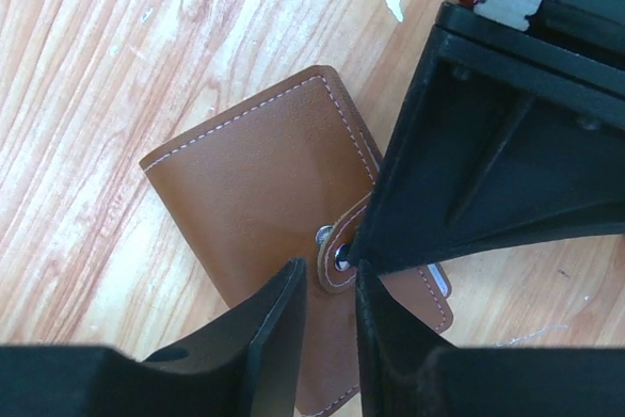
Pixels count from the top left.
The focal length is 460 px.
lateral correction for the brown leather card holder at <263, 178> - left
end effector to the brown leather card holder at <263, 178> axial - 0.8 inches
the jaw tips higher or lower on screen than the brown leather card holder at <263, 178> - lower
